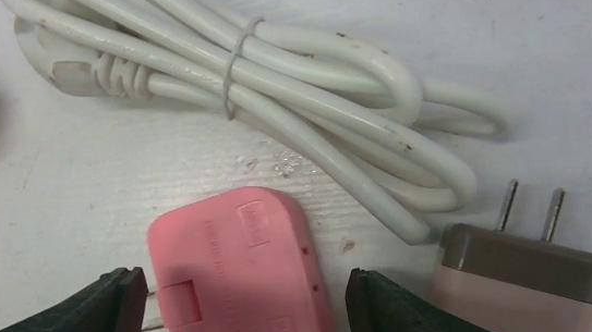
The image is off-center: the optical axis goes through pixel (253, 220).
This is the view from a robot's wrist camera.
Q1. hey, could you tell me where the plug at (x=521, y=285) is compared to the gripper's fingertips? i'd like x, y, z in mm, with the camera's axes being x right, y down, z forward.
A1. 75, -1, -23

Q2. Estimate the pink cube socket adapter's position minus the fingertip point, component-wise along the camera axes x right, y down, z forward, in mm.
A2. -1, 8, 9

